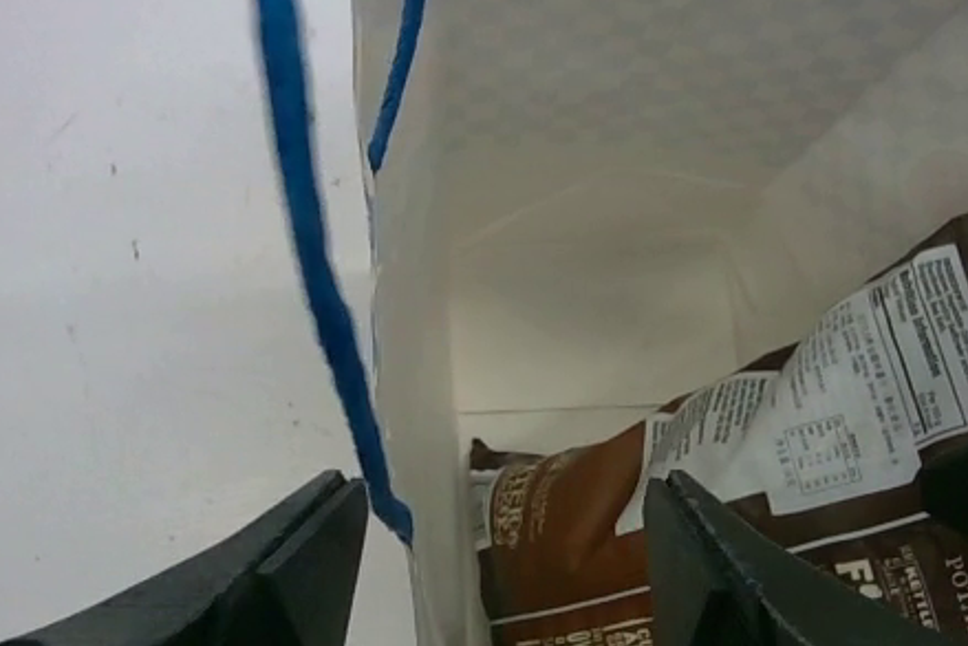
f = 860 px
Q1. What's the distance between the gripper's fingertips and the brown packet seen at (953,347)? Use millimeters. Roughly is fine.
A1. 171 millimetres

